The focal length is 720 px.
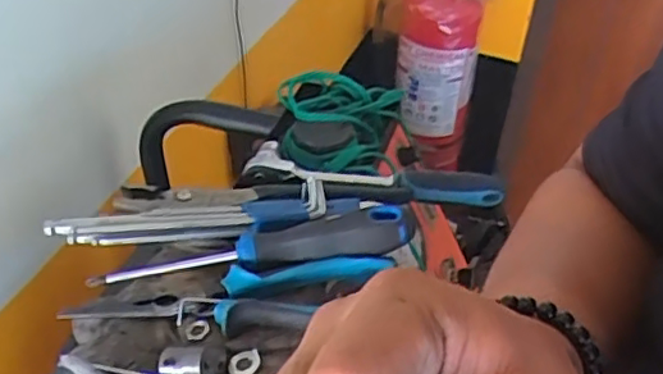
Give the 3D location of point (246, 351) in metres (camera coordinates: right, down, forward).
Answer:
(-0.049, 0.094, 0.408)

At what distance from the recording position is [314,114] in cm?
57.8

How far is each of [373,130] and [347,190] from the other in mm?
99

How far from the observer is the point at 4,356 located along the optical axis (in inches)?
26.02

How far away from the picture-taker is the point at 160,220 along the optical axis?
0.461 metres

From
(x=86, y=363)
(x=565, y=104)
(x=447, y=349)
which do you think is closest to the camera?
(x=447, y=349)

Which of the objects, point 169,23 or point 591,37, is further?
point 591,37

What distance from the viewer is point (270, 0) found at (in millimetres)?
1081

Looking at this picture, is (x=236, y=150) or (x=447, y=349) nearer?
(x=447, y=349)

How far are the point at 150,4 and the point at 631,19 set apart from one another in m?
0.901

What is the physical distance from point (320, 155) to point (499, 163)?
3.433 ft

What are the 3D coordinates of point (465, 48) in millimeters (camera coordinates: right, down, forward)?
(240, -248, 1287)

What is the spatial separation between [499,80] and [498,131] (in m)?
0.119

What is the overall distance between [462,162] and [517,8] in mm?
338

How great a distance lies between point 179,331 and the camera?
1.370 ft

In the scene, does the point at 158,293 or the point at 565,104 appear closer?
the point at 158,293

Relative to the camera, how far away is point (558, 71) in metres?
1.436

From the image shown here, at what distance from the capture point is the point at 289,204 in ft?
1.583

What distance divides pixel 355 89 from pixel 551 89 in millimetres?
954

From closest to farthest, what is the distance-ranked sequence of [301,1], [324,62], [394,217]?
[394,217] → [301,1] → [324,62]

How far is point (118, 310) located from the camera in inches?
16.69

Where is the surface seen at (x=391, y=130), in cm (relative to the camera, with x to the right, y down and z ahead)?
(5.0, -4.7, 59.9)

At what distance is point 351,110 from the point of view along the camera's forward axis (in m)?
0.591
